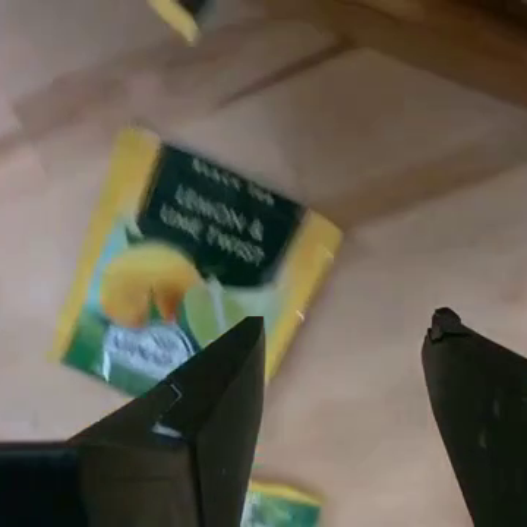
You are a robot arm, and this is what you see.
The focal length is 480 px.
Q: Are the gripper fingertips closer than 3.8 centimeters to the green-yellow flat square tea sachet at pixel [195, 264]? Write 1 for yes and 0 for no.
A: 0
